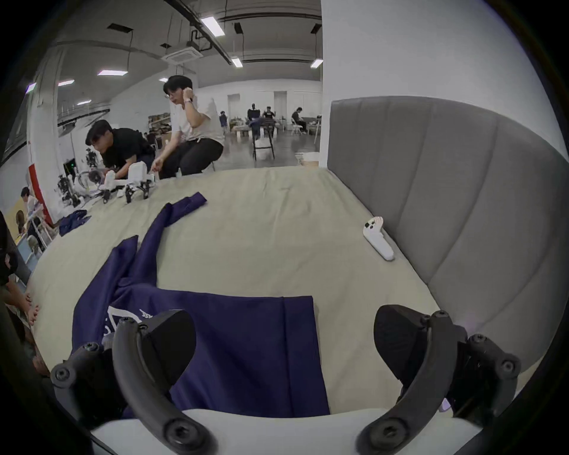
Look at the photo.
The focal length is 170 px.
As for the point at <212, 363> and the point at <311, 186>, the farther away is the point at <311, 186>.
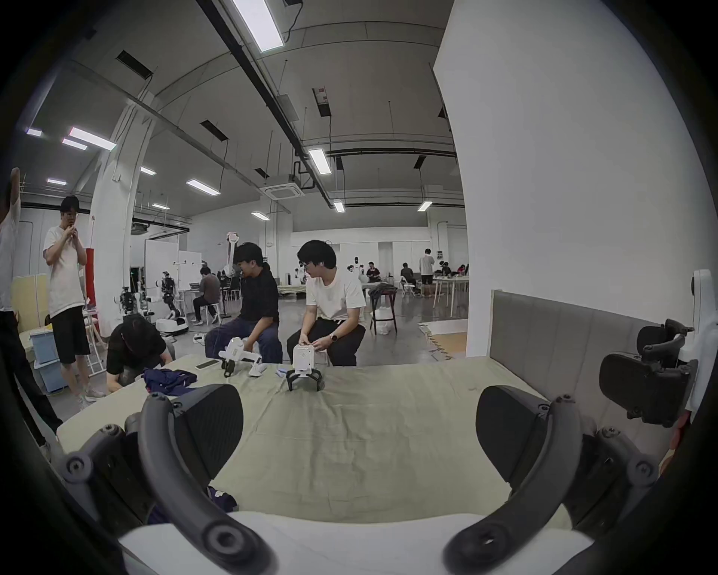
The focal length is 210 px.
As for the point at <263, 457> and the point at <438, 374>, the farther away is the point at <438, 374>.
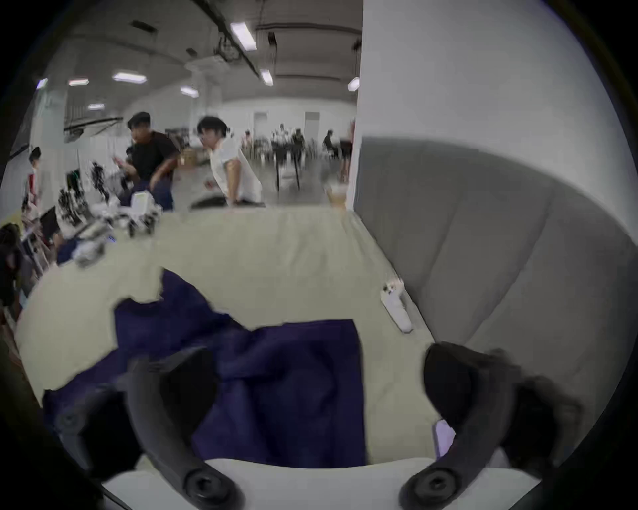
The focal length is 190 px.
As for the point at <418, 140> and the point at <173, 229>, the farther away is the point at <173, 229>.
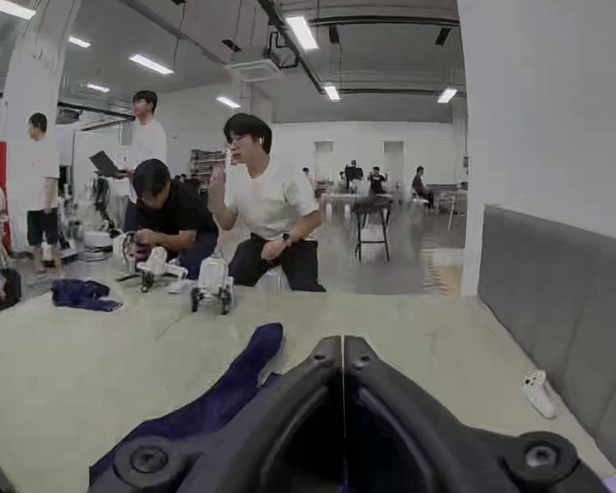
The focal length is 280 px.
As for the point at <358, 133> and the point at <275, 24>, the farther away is the point at <358, 133>.
